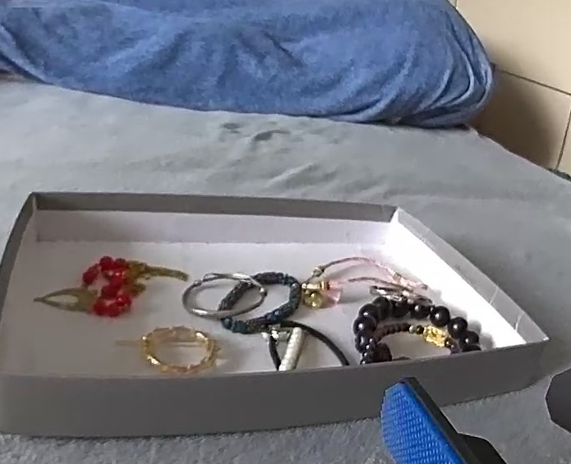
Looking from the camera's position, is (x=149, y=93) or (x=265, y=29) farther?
(x=265, y=29)

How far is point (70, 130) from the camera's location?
0.602 metres

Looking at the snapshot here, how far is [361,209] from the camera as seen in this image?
41.3cm

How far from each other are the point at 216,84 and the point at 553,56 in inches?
49.81

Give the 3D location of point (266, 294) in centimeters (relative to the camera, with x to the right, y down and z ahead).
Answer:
(-1.2, 3.9, 32.1)

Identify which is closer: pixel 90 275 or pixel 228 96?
pixel 90 275

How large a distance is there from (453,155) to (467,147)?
0.418ft

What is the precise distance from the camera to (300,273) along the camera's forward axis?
35.6cm

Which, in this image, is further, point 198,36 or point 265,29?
point 265,29

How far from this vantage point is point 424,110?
1098mm

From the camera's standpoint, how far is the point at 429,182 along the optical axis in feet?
2.296

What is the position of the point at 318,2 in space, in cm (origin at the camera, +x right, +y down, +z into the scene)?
(9.9, -55.0, 114.0)

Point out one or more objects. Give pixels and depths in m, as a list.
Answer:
- shallow grey tray [231, 404]: 0.196 m
- blanket [222, 43]: 0.997 m
- jewelry [255, 314]: 0.301 m

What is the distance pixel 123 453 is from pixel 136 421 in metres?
0.015

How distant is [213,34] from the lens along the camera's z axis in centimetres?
99.5

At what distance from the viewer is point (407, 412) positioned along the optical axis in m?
0.106

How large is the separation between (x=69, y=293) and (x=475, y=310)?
265mm

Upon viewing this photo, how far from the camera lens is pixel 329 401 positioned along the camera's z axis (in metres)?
0.215
